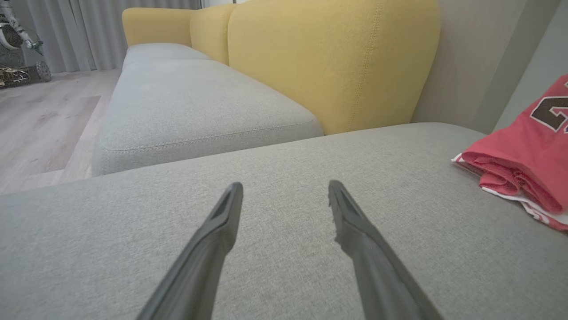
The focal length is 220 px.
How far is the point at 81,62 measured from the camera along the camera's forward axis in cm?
259.7

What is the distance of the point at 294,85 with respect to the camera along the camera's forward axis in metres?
0.777

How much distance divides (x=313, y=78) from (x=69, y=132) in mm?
1413

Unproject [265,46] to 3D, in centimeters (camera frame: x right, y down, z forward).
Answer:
(-8.2, -52.9, 92.1)

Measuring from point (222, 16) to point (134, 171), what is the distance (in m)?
1.444

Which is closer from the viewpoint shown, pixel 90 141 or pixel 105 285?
pixel 105 285

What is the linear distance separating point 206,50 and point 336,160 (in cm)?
188.8

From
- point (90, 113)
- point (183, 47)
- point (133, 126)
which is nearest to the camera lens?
point (133, 126)

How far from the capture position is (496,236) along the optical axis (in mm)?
212

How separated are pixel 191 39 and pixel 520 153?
2745mm

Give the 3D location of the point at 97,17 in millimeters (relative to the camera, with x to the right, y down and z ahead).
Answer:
(-2269, -1849, 2487)

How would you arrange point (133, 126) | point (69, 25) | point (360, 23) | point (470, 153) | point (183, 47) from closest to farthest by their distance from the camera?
point (470, 153), point (133, 126), point (360, 23), point (183, 47), point (69, 25)

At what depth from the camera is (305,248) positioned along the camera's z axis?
0.186 meters

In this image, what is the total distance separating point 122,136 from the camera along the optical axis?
0.432 metres

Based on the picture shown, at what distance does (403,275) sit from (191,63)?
1.279 metres

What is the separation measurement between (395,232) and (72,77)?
11.214 feet

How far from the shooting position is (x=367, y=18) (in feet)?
1.670

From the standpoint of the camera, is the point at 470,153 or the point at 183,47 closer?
the point at 470,153

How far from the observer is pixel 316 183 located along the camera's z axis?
0.878 feet

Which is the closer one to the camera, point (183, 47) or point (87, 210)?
point (87, 210)

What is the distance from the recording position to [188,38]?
227.2cm

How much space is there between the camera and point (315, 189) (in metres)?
0.256

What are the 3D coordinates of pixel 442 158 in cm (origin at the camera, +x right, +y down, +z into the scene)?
(25.8, -1.9, 34.9)
